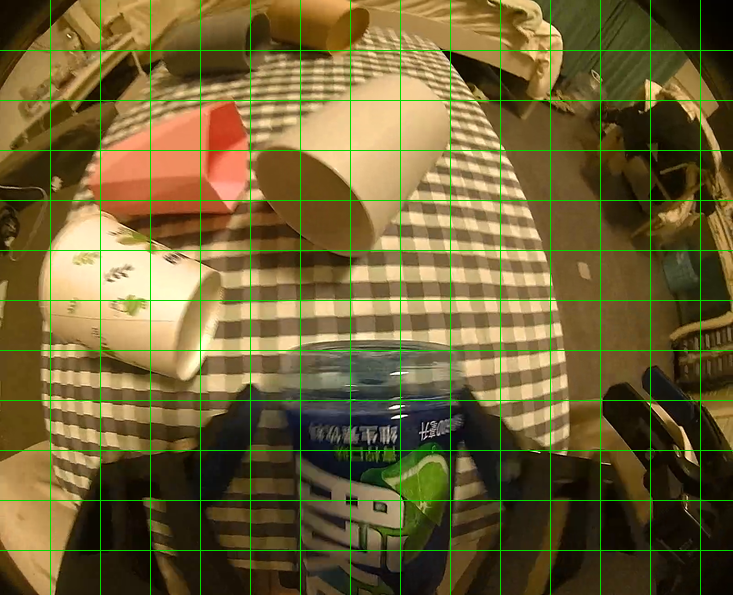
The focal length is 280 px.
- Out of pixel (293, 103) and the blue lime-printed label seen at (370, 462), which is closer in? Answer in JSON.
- {"result": "blue lime-printed label seen at (370, 462)"}
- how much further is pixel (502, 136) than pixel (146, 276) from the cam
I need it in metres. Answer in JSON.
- {"result_m": 0.854}
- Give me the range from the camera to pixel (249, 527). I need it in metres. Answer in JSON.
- {"result_m": 0.112}
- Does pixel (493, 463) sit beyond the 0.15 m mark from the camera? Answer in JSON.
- {"result": false}
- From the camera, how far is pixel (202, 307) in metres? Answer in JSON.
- {"result_m": 0.118}
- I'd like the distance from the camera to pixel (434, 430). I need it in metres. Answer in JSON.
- {"result_m": 0.078}
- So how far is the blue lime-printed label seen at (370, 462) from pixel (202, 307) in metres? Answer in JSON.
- {"result_m": 0.099}
